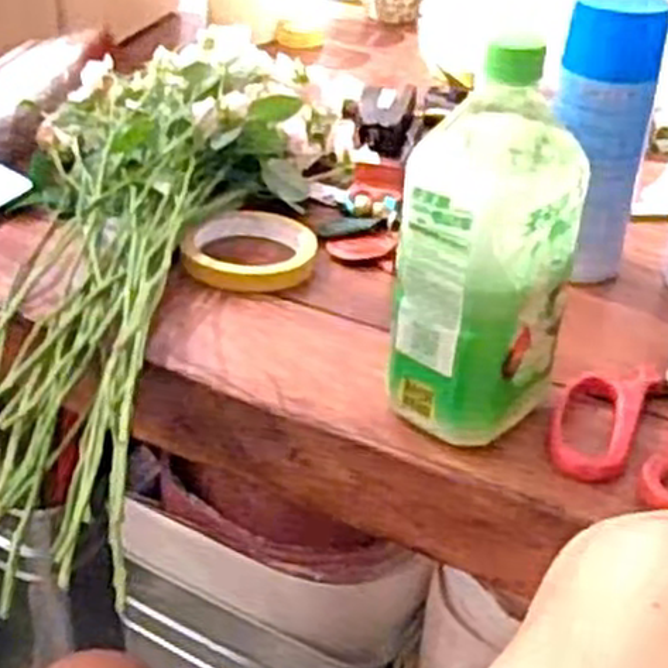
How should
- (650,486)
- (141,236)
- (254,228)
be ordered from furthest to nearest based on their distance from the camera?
(254,228)
(141,236)
(650,486)

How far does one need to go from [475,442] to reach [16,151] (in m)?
0.493

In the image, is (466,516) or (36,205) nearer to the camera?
(466,516)

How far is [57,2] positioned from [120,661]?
2.080 feet

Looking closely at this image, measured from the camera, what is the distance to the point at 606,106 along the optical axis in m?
0.691

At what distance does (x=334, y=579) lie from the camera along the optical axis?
2.823ft

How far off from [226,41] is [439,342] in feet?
1.390

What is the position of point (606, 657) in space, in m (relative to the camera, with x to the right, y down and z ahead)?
(0.106, 0.125, 0.415)

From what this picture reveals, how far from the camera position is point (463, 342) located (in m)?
0.546

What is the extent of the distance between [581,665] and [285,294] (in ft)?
1.190

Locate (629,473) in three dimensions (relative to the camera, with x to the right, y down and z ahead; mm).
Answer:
(158, 75, 571)

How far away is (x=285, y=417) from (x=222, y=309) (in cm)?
11.9

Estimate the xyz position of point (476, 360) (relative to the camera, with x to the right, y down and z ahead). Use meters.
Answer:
(0.075, 0.014, 0.551)

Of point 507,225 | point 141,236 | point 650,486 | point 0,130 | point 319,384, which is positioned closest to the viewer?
point 507,225

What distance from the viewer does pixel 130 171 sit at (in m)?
0.753

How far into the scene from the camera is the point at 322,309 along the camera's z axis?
70.5 cm

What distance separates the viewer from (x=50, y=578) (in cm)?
106.8

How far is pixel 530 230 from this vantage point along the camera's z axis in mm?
515

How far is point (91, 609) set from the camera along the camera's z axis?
44.19 inches

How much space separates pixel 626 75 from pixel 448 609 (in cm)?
41.3

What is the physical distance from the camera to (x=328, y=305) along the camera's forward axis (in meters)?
0.711

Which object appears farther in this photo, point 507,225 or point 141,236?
point 141,236

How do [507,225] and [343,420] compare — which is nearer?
[507,225]
